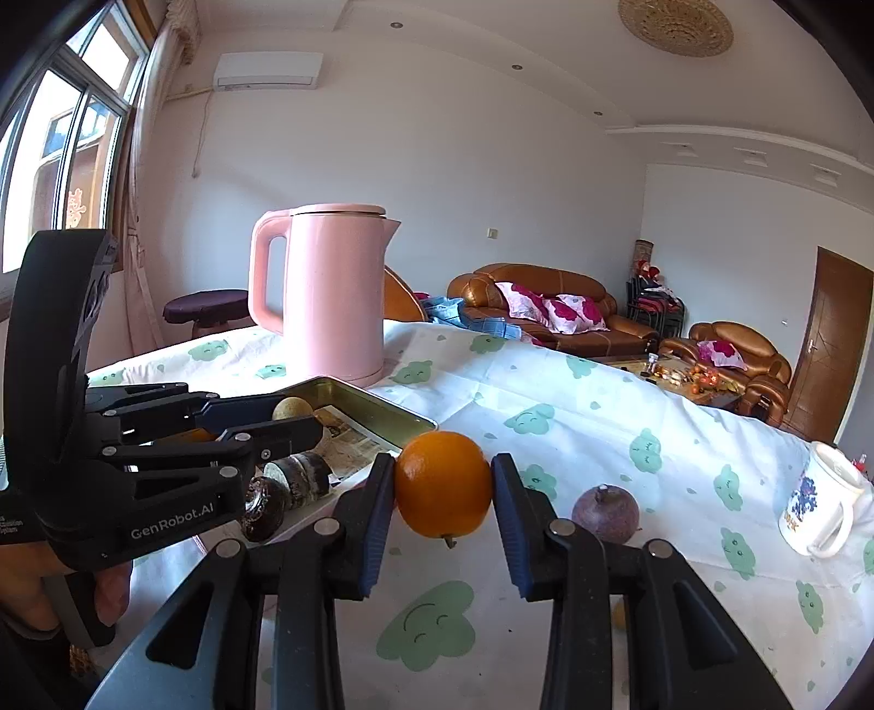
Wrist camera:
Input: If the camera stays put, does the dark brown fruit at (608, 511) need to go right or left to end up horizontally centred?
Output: left
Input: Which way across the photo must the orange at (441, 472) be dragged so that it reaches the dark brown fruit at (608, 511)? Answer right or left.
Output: right
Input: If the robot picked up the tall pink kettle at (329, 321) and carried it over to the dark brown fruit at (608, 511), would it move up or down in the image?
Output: down
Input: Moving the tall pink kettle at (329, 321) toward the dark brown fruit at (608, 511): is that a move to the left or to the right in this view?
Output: right
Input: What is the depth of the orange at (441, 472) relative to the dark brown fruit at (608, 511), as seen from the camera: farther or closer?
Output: closer
